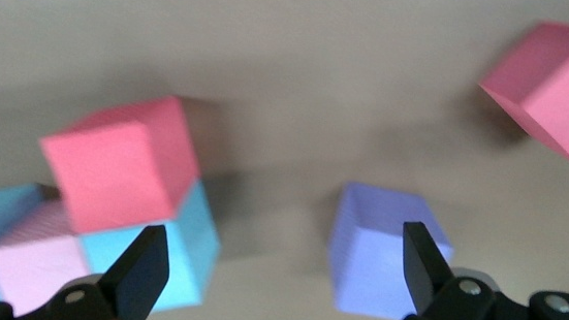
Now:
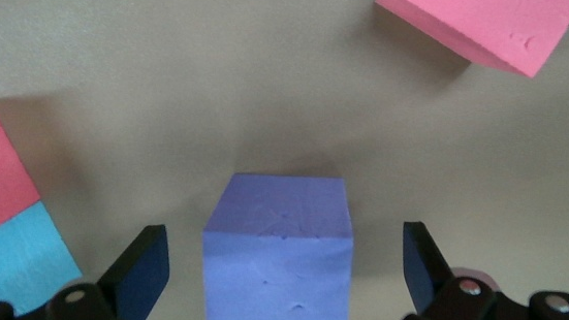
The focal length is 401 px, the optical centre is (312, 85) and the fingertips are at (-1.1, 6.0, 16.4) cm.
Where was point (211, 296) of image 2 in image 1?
[347, 268]
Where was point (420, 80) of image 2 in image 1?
[492, 139]
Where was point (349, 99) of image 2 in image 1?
[441, 144]
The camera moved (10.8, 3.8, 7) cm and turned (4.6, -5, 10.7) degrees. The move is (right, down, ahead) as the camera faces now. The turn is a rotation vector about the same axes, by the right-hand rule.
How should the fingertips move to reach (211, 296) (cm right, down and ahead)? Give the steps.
Same point in image 1: (347, 268)
Lens distortion: small
Without the rotation = (347, 268) rotated by (-4.6, 5, -10.7) degrees = (423, 298)
Parallax in x = 423 - 211 = 212 px
Pixels from centre = 423 - 312 = 111 px
Depth = (focal length * move right - pixels from centre * move ahead) / parallax = (401 * 10.8 - 111 * 7) / 212 = (4330.8 - 777) / 212 = 3553.8 / 212 = 16.8 cm
Right of the camera = (x - centre x) * depth / focal length = (211 - 312) * 16.8 / 401 = -4.2 cm
Down from the camera = (y - centre y) * depth / focal length = (296 - 85) * 16.8 / 401 = 8.8 cm
From the fingertips = (right, down, depth) - fingertips = (-4.2, 8.8, 16.8) - (-1.1, 6.0, 16.4) = (-3.1, 2.8, 0.4) cm
Between the fingers? no
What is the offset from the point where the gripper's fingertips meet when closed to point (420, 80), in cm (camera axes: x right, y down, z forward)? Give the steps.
Same point in image 1: (492, 139)
Lens distortion: small
Without the rotation = (492, 139) rotated by (-4.6, 5, -10.7) degrees = (549, 135)
Parallax in x = 549 - 420 = 129 px
Pixels from centre = 549 - 312 = 237 px
Depth = (focal length * move right - pixels from centre * move ahead) / parallax = (401 * 10.8 - 237 * 7) / 129 = (4330.8 - 1659) / 129 = 2671.8 / 129 = 20.7 cm
Right of the camera = (x - centre x) * depth / focal length = (420 - 312) * 20.7 / 401 = 5.6 cm
Down from the camera = (y - centre y) * depth / focal length = (80 - 85) * 20.7 / 401 = -0.3 cm
From the fingertips = (right, down, depth) - fingertips = (5.6, -0.3, 20.7) - (-1.1, 6.0, 16.4) = (6.7, -6.3, 4.3) cm
Between the fingers? no
